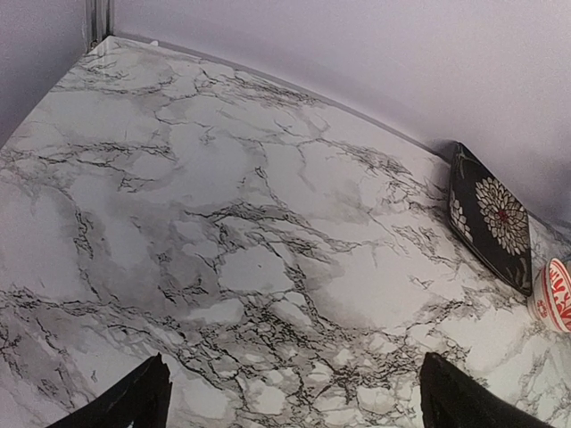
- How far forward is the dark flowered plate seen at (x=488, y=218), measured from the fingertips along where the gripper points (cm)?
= 28.1
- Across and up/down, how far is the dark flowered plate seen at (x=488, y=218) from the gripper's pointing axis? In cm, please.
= 28.7 to the right; 6.8 down
